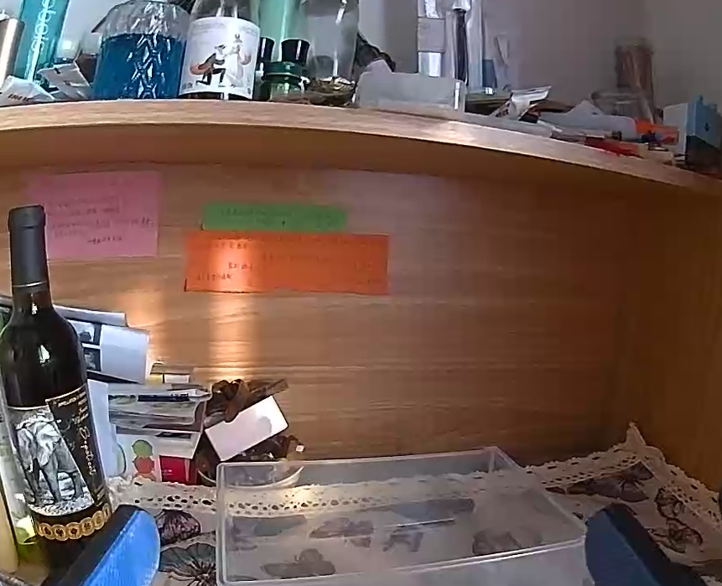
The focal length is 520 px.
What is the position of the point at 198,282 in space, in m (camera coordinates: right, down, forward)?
(-0.162, -0.013, 0.497)

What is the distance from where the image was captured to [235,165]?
1.604 feet

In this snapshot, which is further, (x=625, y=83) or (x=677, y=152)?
(x=625, y=83)

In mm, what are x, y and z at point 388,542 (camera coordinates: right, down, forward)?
(24, 215, 409)

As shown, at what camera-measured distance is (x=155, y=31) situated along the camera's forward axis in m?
0.294

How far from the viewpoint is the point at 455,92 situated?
0.939 feet

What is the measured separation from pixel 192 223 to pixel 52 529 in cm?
30.9

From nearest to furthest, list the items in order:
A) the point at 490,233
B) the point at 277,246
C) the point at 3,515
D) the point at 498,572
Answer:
the point at 498,572
the point at 3,515
the point at 277,246
the point at 490,233

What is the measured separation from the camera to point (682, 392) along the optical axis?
1.601 feet

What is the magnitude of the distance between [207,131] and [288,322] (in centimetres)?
26.0

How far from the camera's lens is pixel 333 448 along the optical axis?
21.79 inches

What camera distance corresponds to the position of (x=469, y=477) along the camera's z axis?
0.451m

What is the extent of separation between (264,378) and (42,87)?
357 mm

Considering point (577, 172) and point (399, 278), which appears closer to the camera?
point (577, 172)

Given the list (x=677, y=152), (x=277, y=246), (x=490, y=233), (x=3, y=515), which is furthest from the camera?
(x=490, y=233)

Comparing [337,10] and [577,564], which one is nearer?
[577,564]

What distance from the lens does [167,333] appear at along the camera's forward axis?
49.7cm

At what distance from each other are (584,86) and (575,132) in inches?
11.61

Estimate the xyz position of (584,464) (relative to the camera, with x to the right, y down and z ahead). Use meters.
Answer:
(0.263, 0.196, 0.541)

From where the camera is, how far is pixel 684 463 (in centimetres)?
46.6

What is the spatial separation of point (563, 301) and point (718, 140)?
274 mm

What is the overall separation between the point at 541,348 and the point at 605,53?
0.403 meters

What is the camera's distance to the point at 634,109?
46.4cm
